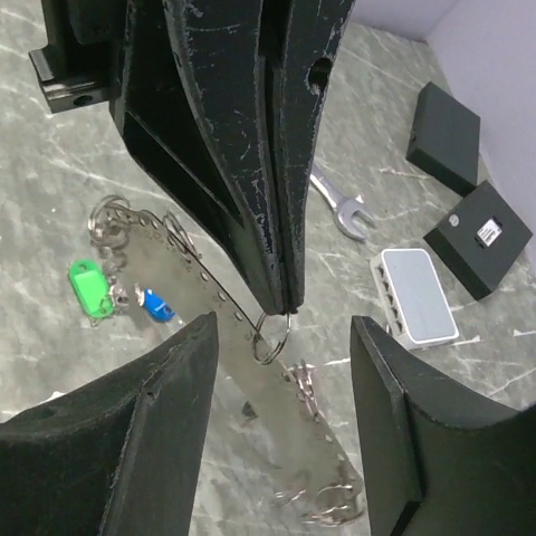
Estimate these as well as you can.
> Sweeping a vertical line from the image's left edge toward its right, would it reach the silver spanner at <348, 207> before the green-tagged key at <88, 284>?
No.
> Would a gripper moving from the green-tagged key at <88, 284> to the silver spanner at <348, 207> need to go rightward in the frame?
Yes.
> First claim: the green-tagged key at <88, 284> is closer to the camera than the silver spanner at <348, 207>. Second claim: the silver spanner at <348, 207> is closer to the camera than the green-tagged key at <88, 284>. Which should be rejected, the second claim or the first claim?
The second claim.
